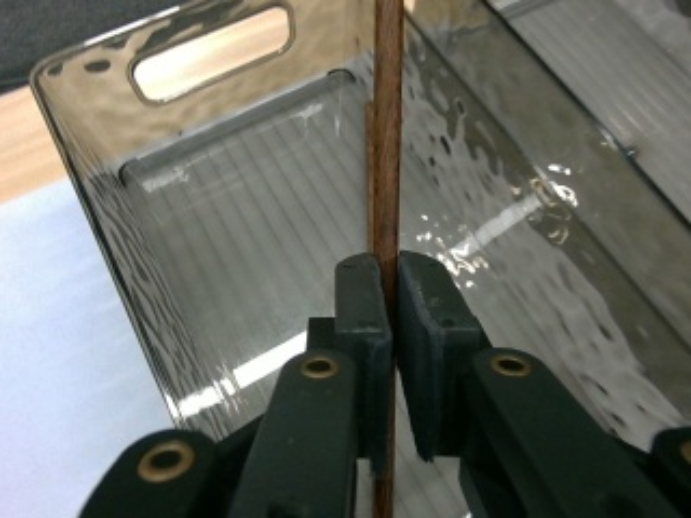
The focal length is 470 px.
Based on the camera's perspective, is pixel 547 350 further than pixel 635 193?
Yes

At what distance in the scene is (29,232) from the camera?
9.67 inches

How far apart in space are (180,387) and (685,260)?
0.614 feet

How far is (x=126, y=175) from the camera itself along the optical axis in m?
0.257

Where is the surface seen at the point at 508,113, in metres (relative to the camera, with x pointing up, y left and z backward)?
(0.067, -0.075, -0.214)

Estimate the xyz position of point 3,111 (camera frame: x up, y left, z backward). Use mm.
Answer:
(93, 215, -292)

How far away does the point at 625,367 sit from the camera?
18.2 cm

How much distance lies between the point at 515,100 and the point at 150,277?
18.1 centimetres

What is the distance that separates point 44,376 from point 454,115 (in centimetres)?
22.4

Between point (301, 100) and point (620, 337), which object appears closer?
point (620, 337)

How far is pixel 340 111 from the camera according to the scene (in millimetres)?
273

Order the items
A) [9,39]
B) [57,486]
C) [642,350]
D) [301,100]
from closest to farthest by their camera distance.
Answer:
[642,350]
[57,486]
[301,100]
[9,39]

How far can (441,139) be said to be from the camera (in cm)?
22.5

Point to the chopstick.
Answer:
(387, 128)

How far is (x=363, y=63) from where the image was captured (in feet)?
0.868

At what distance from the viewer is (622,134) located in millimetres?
273

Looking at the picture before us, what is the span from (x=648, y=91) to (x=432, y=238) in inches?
6.85

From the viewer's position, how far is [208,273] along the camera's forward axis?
0.777ft
